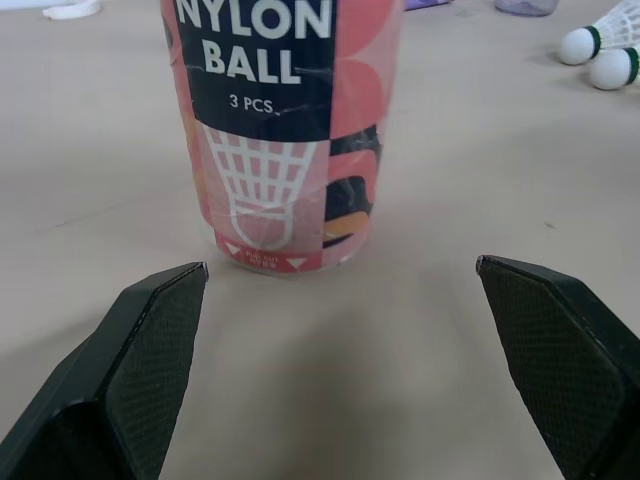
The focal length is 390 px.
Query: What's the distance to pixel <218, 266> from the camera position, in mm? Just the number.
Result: 144
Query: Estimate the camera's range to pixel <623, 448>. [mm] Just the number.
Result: 57
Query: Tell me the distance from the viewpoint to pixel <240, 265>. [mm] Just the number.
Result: 144
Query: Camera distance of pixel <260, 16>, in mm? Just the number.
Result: 83
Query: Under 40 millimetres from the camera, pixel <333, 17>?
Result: no
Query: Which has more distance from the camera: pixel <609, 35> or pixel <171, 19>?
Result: pixel <609, 35>
